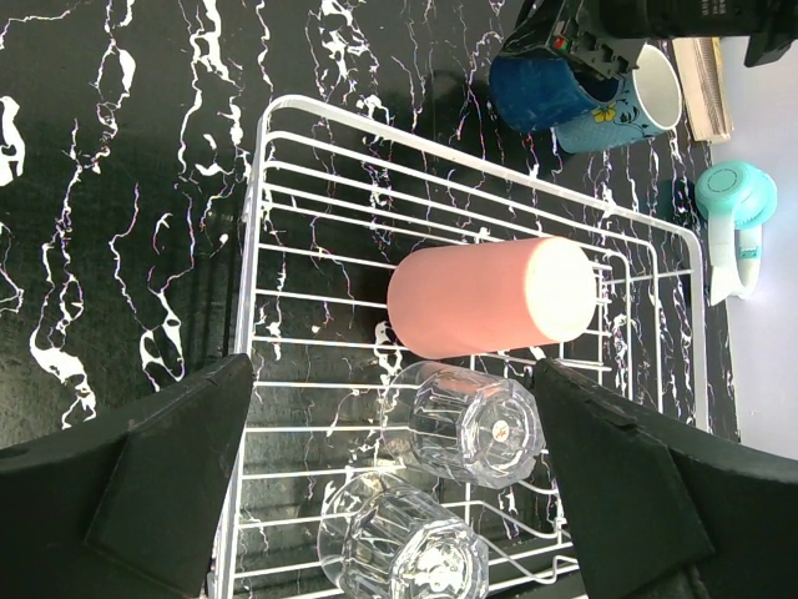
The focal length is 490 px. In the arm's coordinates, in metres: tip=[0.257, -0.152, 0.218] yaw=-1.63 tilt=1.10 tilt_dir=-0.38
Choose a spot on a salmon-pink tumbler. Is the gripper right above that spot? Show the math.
Salmon-pink tumbler: at (461, 300)
Spot straight below the gripper: (231, 369)
Offset right in the image ≈ 0.113 m
Offset up in the image ≈ 0.045 m
Image right, in the arm's axes = (cos(yaw), sin(yaw)) = (cos(-1.63), sin(-1.63)) = (-0.059, -0.998)
Image up, in the arm's axes = (-sin(yaw), cos(yaw)) = (0.998, -0.059)
Move = offset right × image right + offset up × image up = 0.113 × (-0.059, -0.998) + 0.045 × (0.998, -0.059) = (0.038, -0.115) m
New position = tip + move = (0.257, -0.152) + (0.038, -0.115) = (0.295, -0.267) m
Length of the move = √(0.038² + (-0.115)²) = 0.121 m
Lined up (within 0.02 m)? 0.121 ≥ 0.02, so no
